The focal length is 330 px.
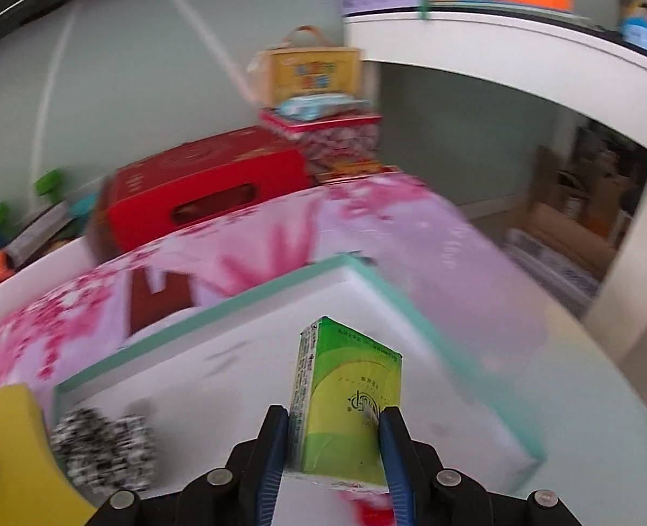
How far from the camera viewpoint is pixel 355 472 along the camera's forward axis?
96 mm

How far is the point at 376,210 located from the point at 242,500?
1.276ft

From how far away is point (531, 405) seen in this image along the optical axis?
0.198 metres

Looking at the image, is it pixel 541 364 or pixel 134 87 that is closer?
pixel 541 364

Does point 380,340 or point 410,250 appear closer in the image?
point 380,340

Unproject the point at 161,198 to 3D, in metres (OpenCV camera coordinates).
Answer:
(-0.251, -0.112, 0.474)

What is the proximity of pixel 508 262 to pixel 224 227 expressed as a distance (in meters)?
0.347

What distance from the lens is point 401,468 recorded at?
0.077 metres

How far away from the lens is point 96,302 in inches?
12.75

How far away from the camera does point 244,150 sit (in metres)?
0.569

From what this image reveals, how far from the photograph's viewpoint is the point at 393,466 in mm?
85

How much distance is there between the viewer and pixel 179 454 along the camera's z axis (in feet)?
0.605

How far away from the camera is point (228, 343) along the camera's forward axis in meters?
0.262

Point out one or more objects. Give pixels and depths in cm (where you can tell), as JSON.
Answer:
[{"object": "sponge", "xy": [12, 465]}, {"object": "tray", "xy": [378, 282], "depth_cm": 27.6}, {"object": "green tissue pack", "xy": [346, 406], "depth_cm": 11.2}]

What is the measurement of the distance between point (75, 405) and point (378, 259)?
327 mm

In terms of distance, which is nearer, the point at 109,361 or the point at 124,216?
the point at 109,361

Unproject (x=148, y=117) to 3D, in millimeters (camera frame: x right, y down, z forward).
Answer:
(-375, -339, 608)

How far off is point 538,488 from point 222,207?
54.3 cm
